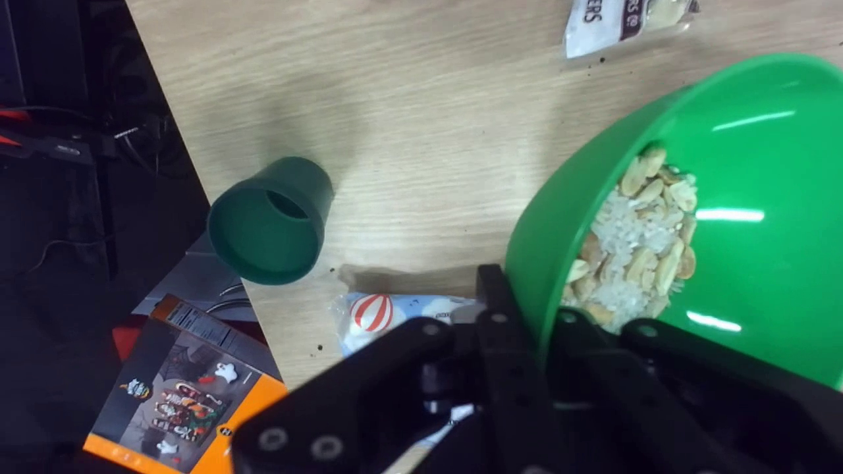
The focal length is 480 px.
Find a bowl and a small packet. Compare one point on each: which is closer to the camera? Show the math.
Bowl: at (745, 127), depth: about 17.0 cm
Small packet: at (607, 22), depth: about 29.8 cm
Comparison: 17.0 < 29.8
Answer: bowl
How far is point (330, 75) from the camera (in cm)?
34.4
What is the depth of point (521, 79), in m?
0.34
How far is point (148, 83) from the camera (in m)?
0.45
